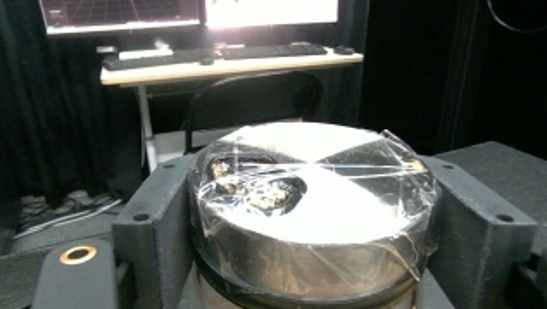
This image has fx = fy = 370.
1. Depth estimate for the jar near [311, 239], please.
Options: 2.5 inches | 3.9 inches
2.5 inches
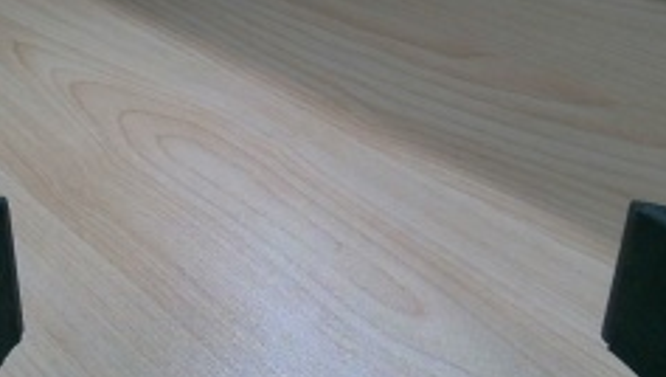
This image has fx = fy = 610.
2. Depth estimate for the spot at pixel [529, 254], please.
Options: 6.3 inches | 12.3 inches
6.3 inches
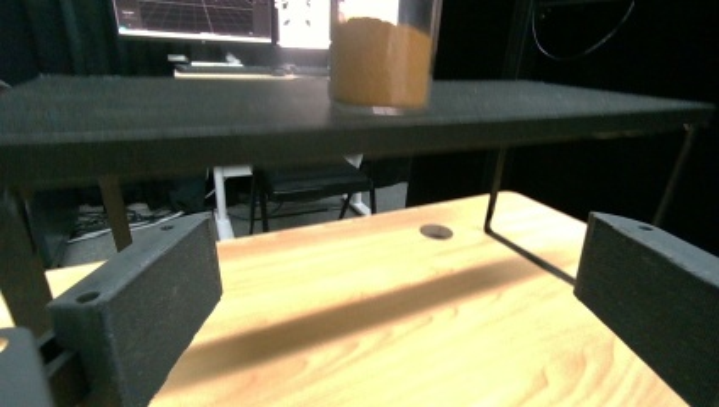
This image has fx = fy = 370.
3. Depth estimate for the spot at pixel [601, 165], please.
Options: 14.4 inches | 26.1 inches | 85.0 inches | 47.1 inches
47.1 inches
